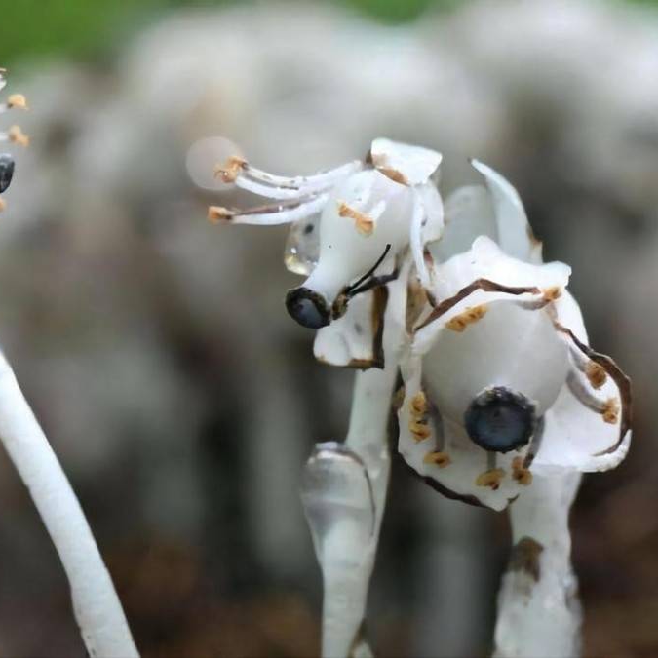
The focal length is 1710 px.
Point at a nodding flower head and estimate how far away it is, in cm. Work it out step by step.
Position in the image: (506, 371)
Edge pixels: (487, 176), (518, 493)
Span in pixels = sqrt((518 - 487)^2 + (493 - 176)^2) = 319 px
Physical span: about 1.9 cm
Depth = focal length * physical span / span in pixels = 1710 * 1.9 / 319 = 10.2 cm
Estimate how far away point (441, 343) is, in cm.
10.2
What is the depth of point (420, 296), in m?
0.105
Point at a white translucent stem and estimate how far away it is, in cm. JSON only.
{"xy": [17, 442], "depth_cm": 11.7}
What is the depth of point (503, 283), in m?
0.102
